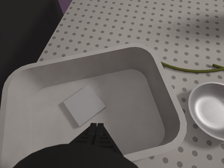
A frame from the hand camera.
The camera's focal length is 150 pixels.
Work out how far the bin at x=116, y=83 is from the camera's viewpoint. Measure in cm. 28 cm
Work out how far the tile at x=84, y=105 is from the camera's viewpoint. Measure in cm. 25 cm
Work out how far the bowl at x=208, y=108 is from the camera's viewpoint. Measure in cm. 25 cm
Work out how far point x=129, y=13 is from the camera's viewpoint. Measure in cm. 37 cm
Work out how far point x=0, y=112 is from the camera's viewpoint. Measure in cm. 19 cm
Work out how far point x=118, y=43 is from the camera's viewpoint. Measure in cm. 32 cm
